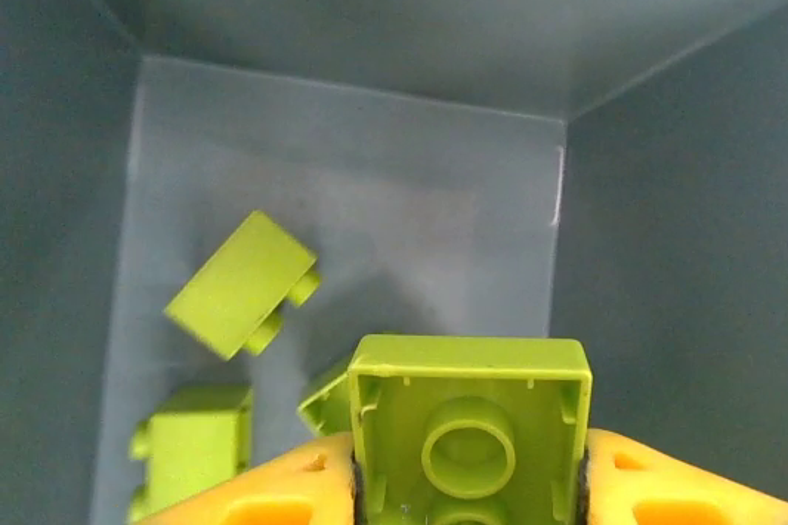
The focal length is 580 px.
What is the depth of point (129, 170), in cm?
15.6
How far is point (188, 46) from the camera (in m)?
0.151
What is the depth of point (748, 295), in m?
0.108
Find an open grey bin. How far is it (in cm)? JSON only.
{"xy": [710, 263], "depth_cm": 11.9}
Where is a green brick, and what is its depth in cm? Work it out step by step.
Location: (470, 471)
Endpoints: (362, 468), (577, 468)
Span in the image = 577 - 362 = 215 px
Actual span ~ 2.8 cm
Depth = focal length * actual span / span in the image = 580 * 2.8 / 215 = 7.6 cm
